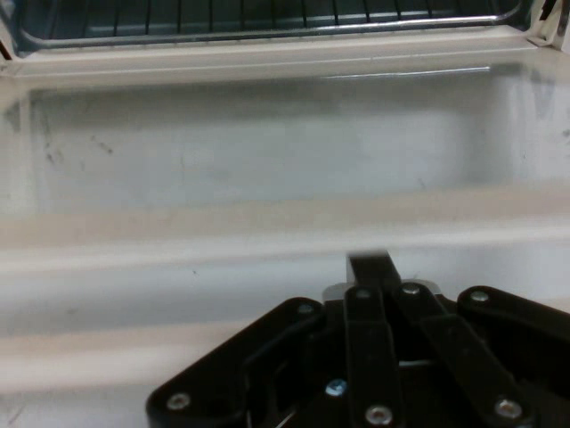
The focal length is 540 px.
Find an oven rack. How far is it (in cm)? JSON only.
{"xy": [267, 18], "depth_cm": 46.4}
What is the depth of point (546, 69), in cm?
44.2
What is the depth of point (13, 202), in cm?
39.6
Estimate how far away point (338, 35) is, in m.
0.399
